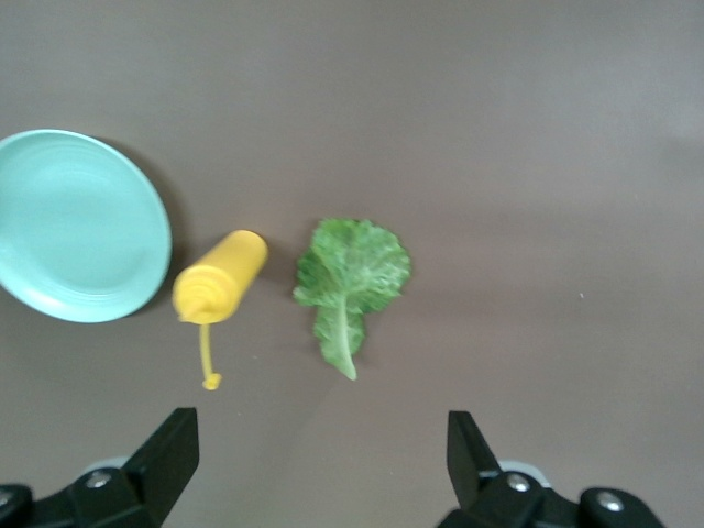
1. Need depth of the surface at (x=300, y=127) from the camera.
About 16.5 inches from the camera.
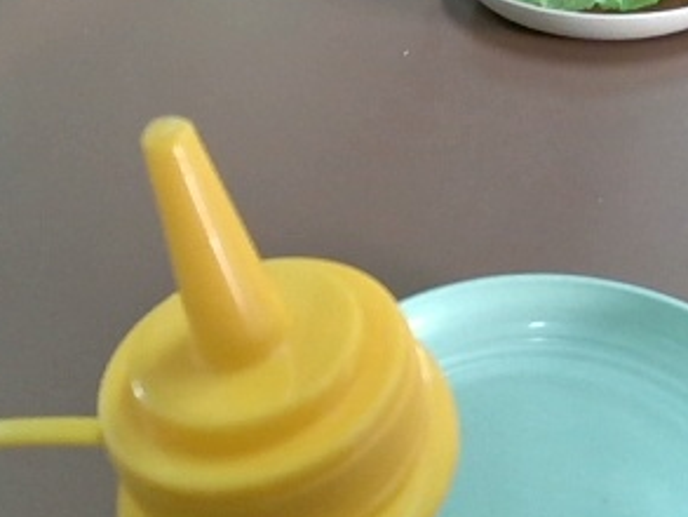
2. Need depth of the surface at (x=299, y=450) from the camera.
About 3.9 inches from the camera.
